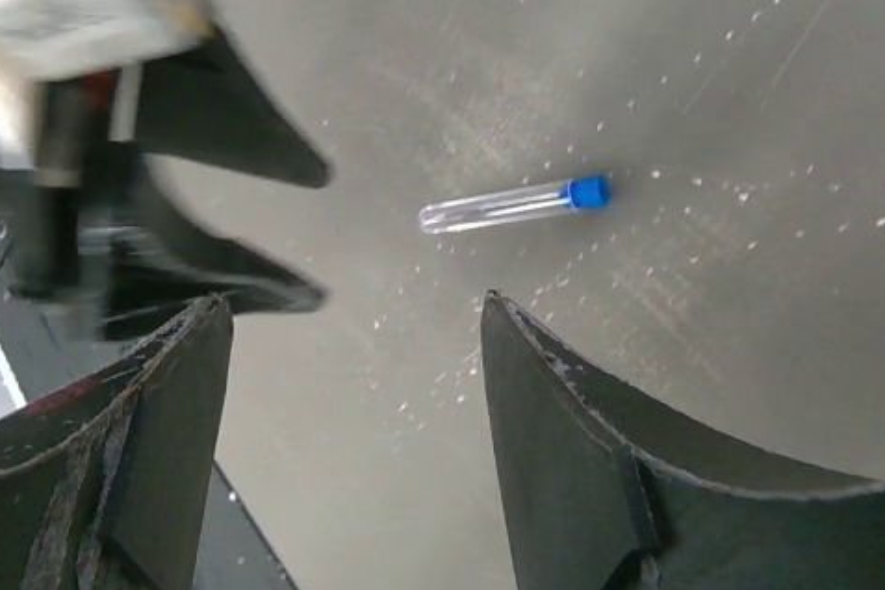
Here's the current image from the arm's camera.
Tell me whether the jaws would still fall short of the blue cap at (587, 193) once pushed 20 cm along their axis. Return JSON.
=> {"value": false}
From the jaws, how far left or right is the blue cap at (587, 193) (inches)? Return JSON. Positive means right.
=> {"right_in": 3.5}
